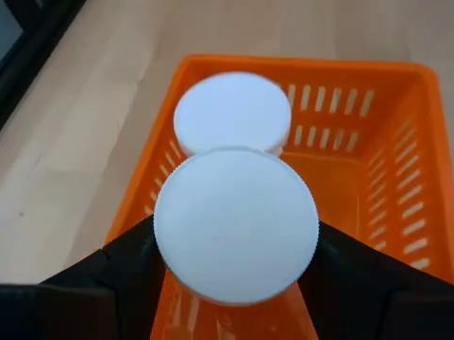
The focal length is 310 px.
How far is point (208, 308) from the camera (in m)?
0.143
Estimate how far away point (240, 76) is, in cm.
13.2
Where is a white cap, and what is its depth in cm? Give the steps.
Position in the image: (237, 219)
Opposite edges: (154, 226), (317, 226)
Size in the image = 317 - 154 = 163 px
True size ≈ 4.3 cm
Distance from the camera = focal length * true size / size in the image = 310 * 4.3 / 163 = 8.2 cm
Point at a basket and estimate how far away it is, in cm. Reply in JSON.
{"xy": [366, 150], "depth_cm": 16.4}
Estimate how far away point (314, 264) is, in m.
0.083
